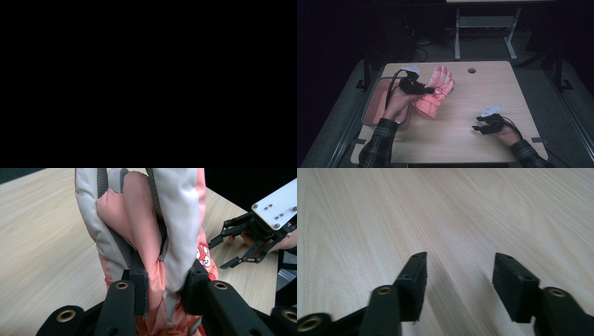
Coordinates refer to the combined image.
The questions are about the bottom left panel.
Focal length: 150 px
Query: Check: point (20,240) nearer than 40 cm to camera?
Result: Yep.
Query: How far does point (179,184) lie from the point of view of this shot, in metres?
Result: Point (179,184) sits about 0.064 m away.
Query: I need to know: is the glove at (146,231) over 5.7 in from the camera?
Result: Nope.
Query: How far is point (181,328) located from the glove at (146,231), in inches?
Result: Somewhere around 2.4 in.
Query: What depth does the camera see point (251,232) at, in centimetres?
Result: Point (251,232) sits about 29.6 cm away.
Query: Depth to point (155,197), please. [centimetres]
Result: That's 7.8 cm.
